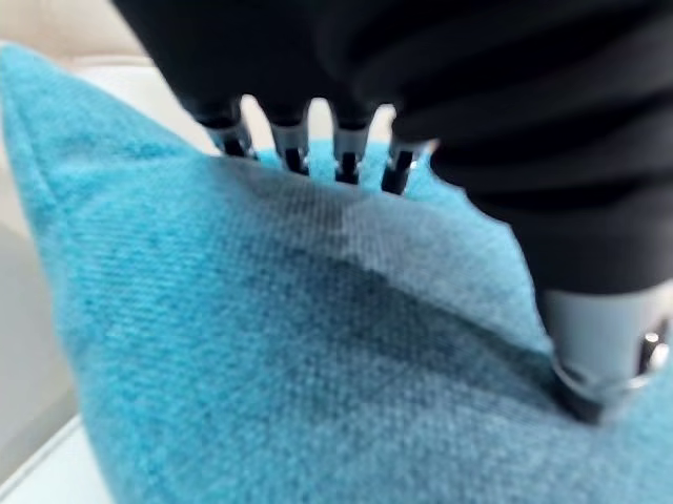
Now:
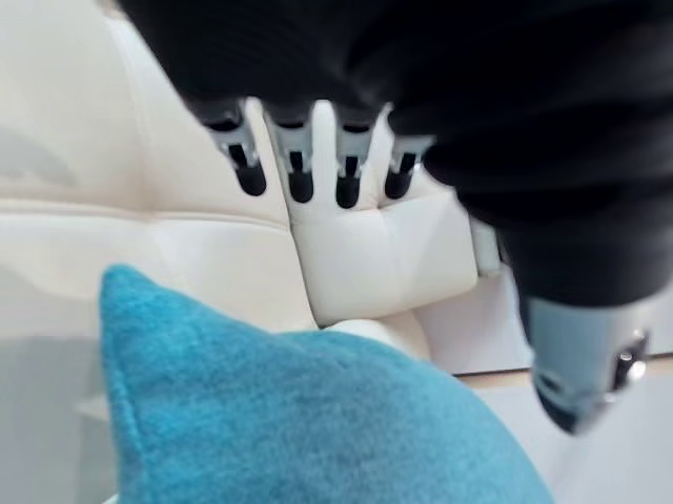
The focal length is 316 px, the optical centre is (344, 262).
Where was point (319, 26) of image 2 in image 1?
on the gripper
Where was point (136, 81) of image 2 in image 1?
out of view
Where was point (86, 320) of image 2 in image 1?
hidden
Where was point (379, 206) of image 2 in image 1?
hidden
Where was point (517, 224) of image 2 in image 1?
on the gripper
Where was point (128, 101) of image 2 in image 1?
out of view
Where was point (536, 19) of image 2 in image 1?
on the gripper
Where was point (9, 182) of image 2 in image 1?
out of view
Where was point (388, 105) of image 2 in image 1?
on the gripper
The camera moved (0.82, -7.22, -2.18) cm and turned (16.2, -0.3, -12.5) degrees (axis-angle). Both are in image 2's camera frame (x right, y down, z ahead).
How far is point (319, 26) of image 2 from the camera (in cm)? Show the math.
In image 1: it moves with the camera, so can't triangulate
Estimated depth ≈ 4.9 cm
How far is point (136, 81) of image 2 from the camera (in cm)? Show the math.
In image 1: out of view, so can't triangulate
Estimated depth ≈ 28.8 cm
